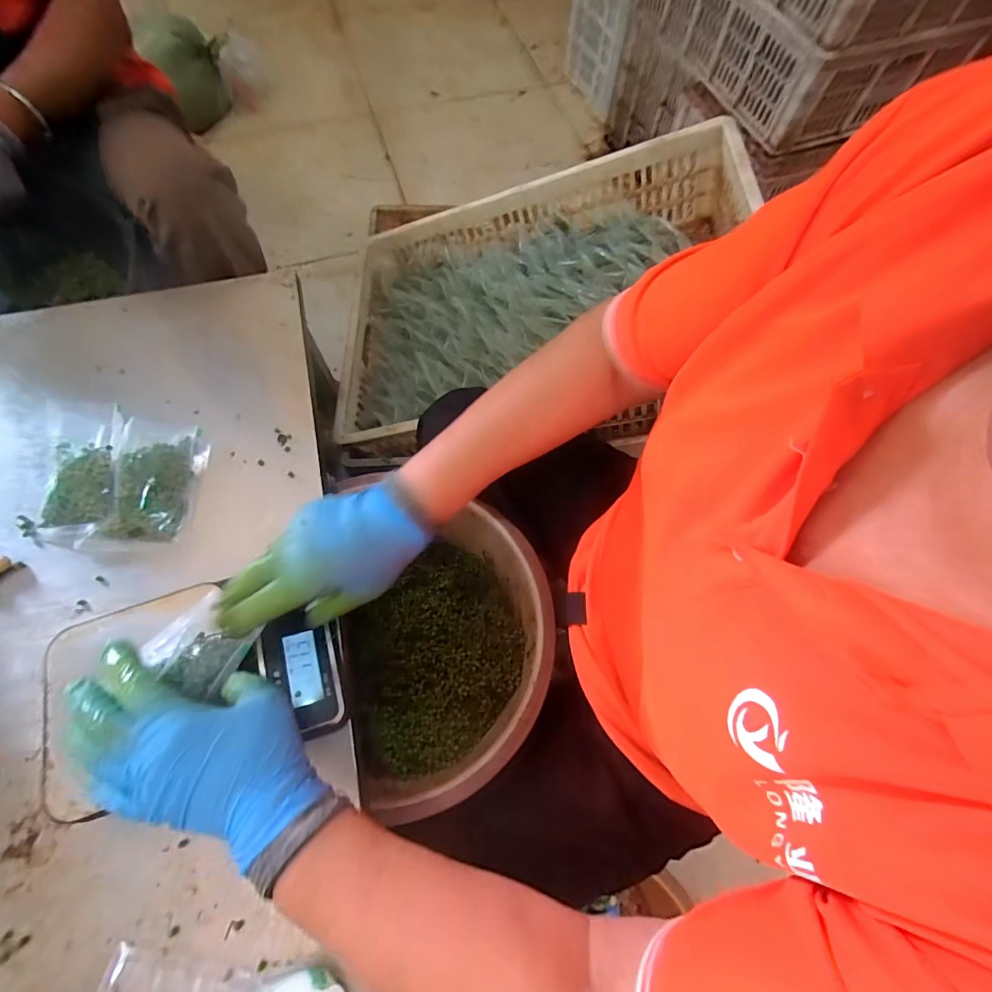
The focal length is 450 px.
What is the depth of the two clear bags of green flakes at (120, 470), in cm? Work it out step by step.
Edges: (51, 462), (208, 462)
Physical span ≈ 16.3 cm
Span in pixels = 208 − 51 = 157 px
Depth = focal length × physical span ÷ span in pixels = 450 × 16.3 ÷ 157 = 46.7 cm
